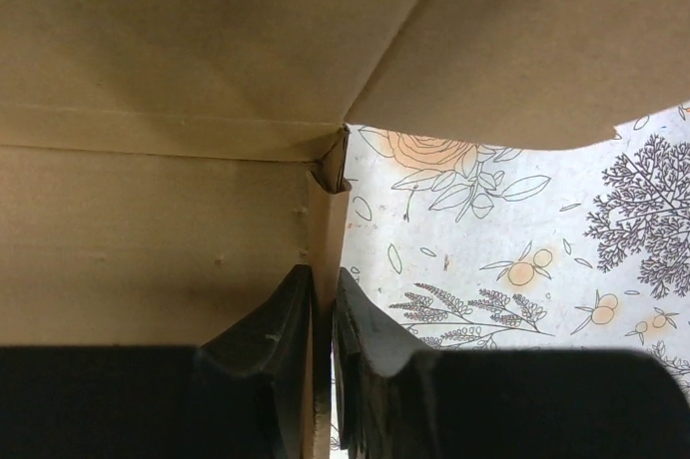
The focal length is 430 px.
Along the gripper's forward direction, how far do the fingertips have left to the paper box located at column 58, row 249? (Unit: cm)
I'd say 1.2 centimetres.
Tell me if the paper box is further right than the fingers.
No.
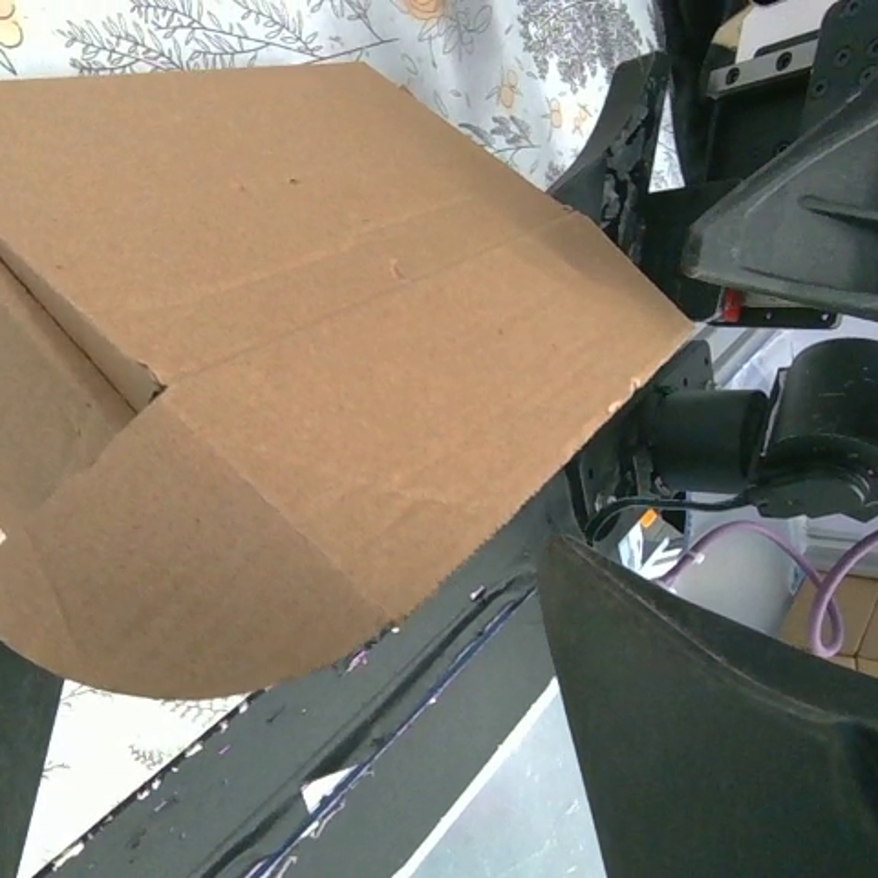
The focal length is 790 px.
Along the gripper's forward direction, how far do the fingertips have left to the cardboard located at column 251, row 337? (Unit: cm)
I'd say 1.7 centimetres.
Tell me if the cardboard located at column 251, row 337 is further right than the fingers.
No.
